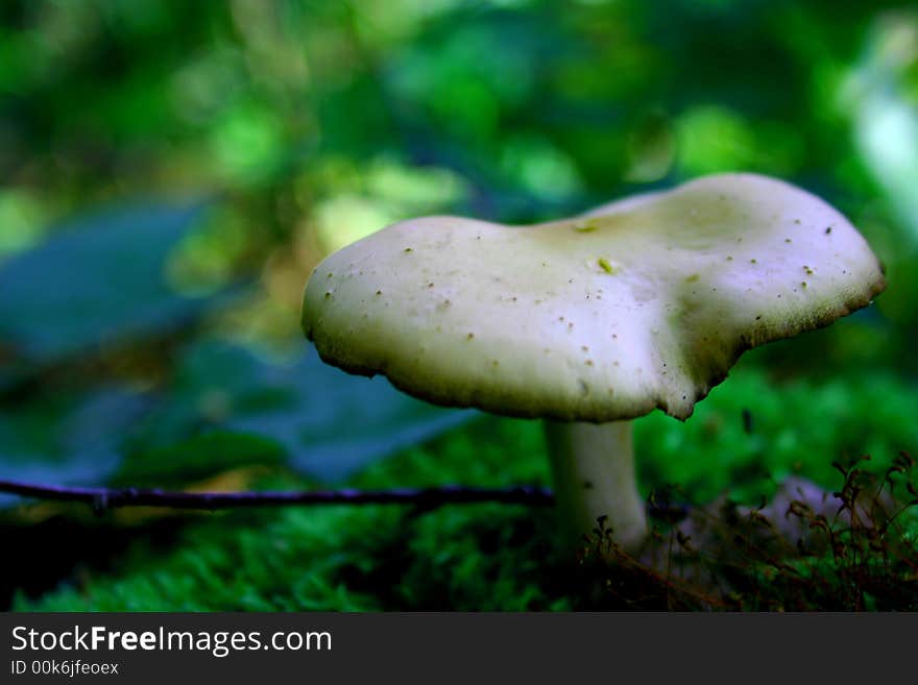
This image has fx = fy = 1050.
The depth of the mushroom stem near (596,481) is 0.15 metres.
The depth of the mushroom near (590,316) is 0.12 metres.
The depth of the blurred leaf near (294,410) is 0.20 metres.
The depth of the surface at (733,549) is 0.14 metres.
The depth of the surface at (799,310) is 0.12 metres.
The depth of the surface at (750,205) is 0.14 metres.
